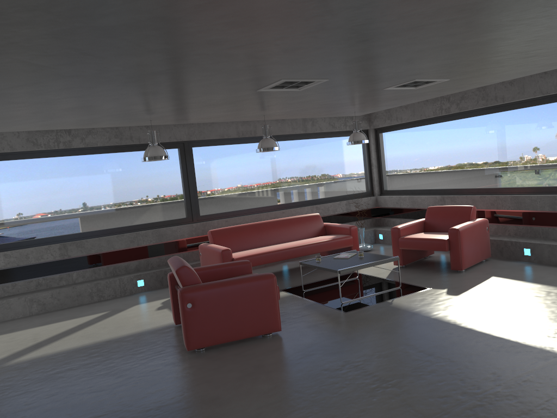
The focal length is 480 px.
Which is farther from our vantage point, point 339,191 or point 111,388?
point 339,191

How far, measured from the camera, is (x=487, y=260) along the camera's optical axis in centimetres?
768

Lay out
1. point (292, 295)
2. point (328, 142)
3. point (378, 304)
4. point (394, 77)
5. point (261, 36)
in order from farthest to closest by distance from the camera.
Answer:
1. point (328, 142)
2. point (292, 295)
3. point (378, 304)
4. point (394, 77)
5. point (261, 36)

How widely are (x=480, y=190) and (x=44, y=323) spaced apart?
7289 millimetres

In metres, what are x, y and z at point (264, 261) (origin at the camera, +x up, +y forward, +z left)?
(-0.82, 7.51, 0.22)

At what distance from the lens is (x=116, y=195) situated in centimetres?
820

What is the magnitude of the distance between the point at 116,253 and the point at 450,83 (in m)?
5.77

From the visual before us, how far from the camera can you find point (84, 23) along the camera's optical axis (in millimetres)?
2562

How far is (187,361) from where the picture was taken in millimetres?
4727

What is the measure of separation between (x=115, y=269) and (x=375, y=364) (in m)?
5.29

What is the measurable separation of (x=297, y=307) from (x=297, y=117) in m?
3.61

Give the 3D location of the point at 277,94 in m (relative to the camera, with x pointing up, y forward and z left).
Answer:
(1.34, 5.66, 0.02)

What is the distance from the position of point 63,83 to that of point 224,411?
2.89 meters

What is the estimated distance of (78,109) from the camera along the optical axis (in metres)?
5.25

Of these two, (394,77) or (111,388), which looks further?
(394,77)

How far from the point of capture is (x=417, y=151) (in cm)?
975

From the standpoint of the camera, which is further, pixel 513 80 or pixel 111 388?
pixel 513 80

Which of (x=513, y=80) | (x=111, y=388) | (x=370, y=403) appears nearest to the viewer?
(x=370, y=403)

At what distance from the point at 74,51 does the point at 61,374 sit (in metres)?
3.20

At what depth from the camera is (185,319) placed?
486cm

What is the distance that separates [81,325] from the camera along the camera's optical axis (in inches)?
251

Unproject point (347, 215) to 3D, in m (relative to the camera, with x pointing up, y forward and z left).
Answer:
(-0.13, 10.38, -1.49)

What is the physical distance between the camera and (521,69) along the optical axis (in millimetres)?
5694
